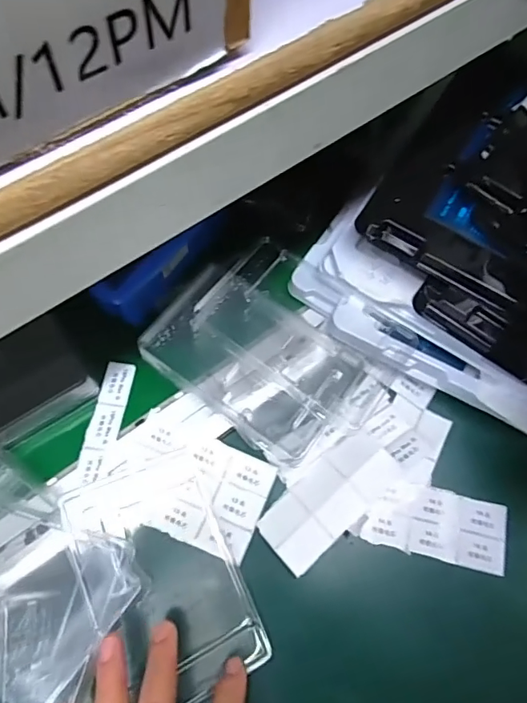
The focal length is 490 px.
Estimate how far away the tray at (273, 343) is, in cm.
34.3
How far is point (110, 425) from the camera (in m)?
0.341
